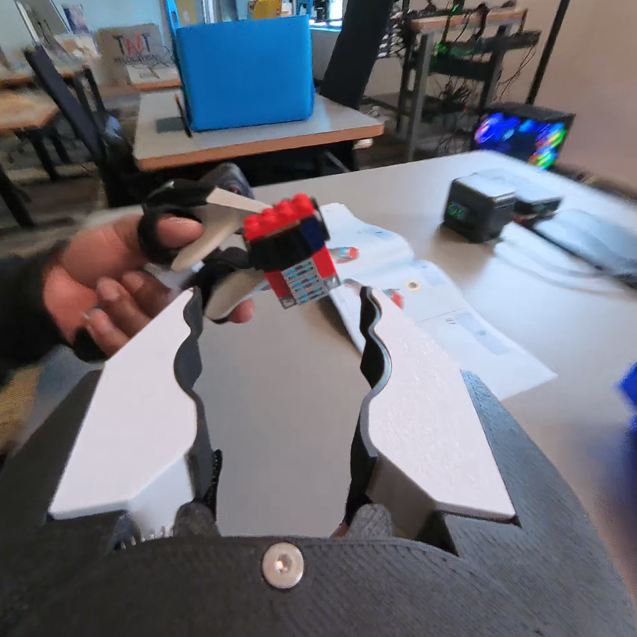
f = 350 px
**Question:** How far is the instruction sheets near (x=409, y=282) from where the picture was taken?
Options: 381 mm | 251 mm
**Answer:** 381 mm

**Question:** Is the spot at (x=194, y=256) farther from the camera than the blue bin near (x=244, y=72)?
Options: No | Yes
**Answer:** No

**Question:** How far back from the lens is the spot at (x=37, y=502)?
Options: 56 mm | 108 mm
**Answer:** 56 mm

**Question:** Depth to the spot at (x=356, y=491), please.
Options: 225 mm | 759 mm | 123 mm | 413 mm
**Answer:** 225 mm

**Question:** Tell me how far it is between the spot at (x=37, y=502) and the instruction sheets near (x=409, y=282).
Options: 660 mm | 199 mm | 362 mm
**Answer:** 362 mm

**Question:** What's the distance to the spot at (x=489, y=91) from the camera position?
Options: 2665 mm | 5360 mm
**Answer:** 2665 mm

**Question:** Can you measure the blue bin near (x=244, y=72) to the spot at (x=356, y=491)?
Options: 579 mm | 1204 mm | 2504 mm
**Answer:** 1204 mm

